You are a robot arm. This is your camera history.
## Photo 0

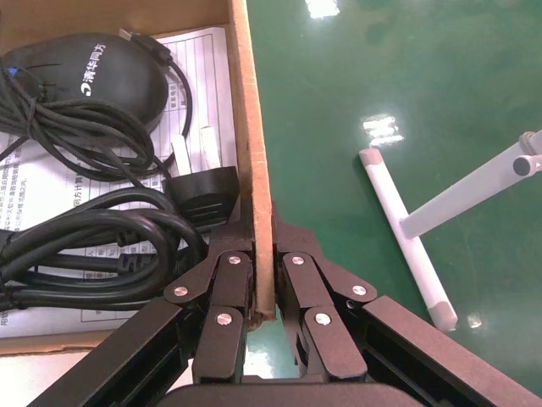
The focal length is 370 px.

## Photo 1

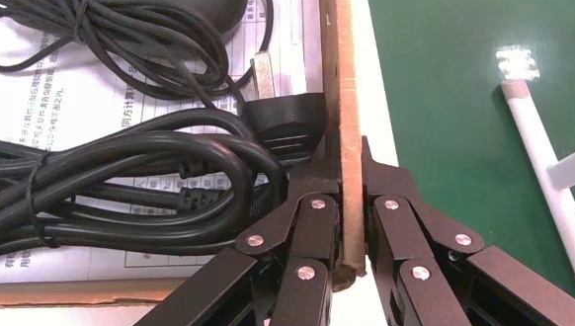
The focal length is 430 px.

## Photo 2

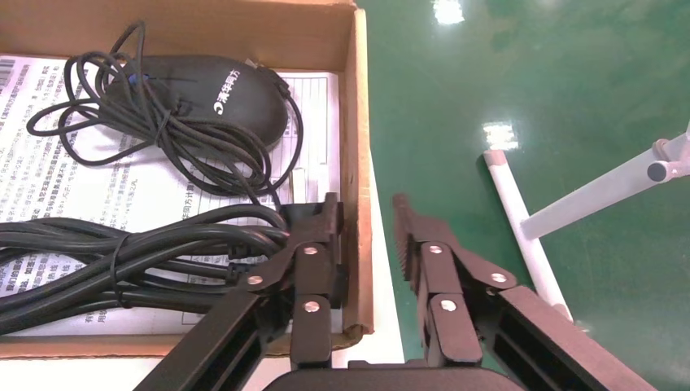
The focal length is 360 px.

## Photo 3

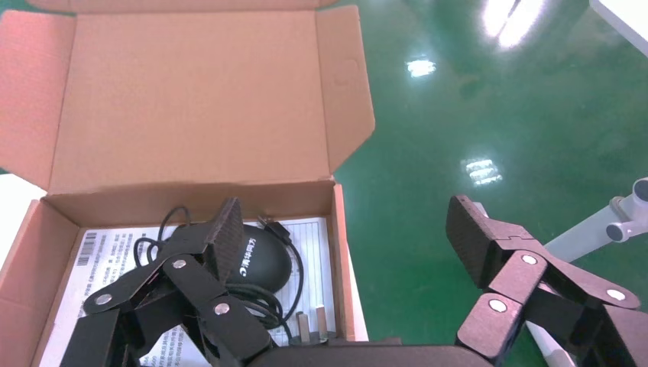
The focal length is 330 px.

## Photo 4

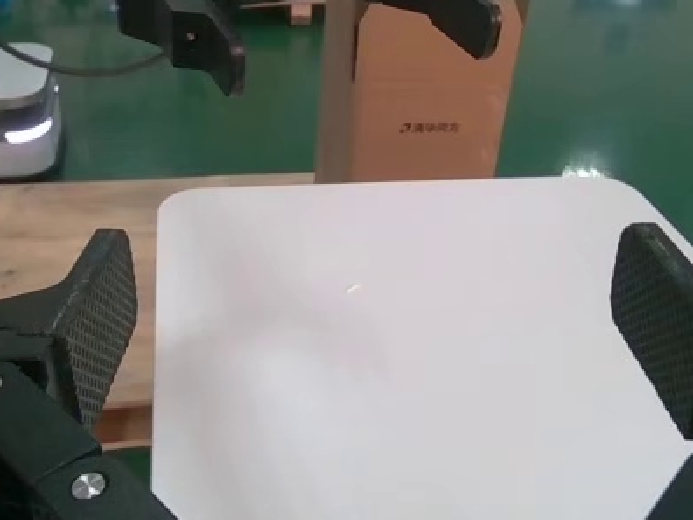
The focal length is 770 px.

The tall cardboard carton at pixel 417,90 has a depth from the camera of 126.0 centimetres.
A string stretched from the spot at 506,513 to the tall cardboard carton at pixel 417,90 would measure 83.3 centimetres.
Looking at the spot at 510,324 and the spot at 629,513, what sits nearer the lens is the spot at 629,513.
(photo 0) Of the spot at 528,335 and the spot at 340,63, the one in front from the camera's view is the spot at 528,335.
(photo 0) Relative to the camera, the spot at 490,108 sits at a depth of 120.1 centimetres.
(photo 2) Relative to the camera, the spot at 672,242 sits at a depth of 93.0 centimetres.
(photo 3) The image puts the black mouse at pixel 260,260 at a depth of 26.4 centimetres.
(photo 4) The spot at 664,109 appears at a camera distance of 273.3 centimetres.
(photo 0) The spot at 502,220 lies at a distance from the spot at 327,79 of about 61.2 centimetres.
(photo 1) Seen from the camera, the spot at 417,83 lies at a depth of 93.3 centimetres.
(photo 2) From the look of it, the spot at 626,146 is 107.5 centimetres from the camera.
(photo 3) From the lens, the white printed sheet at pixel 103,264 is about 28.5 centimetres away.
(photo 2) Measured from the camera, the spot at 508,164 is 99.6 centimetres away.
